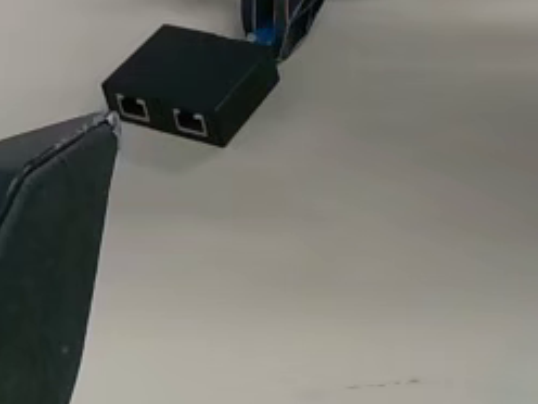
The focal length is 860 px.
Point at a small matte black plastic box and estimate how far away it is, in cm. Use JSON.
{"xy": [194, 85], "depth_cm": 32.1}
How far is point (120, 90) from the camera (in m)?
0.324
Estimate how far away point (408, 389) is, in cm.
22.9
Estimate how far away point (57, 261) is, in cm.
8.1
